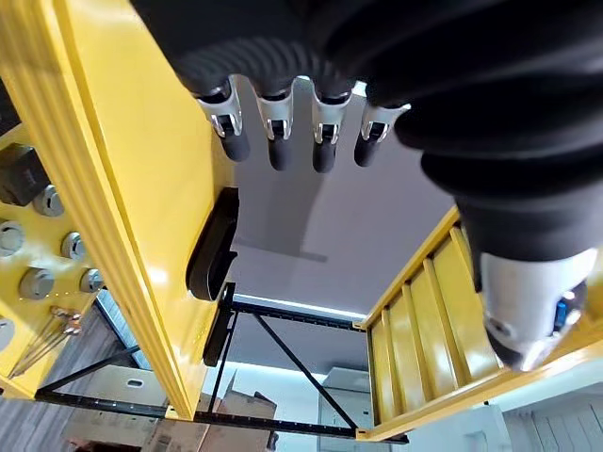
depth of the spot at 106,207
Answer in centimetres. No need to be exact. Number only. 25
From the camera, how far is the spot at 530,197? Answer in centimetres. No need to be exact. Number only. 6
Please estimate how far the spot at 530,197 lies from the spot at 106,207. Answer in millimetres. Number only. 285
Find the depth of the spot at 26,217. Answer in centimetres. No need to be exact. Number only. 71
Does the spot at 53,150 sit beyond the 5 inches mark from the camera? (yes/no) Yes
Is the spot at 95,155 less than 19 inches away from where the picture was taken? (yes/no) Yes
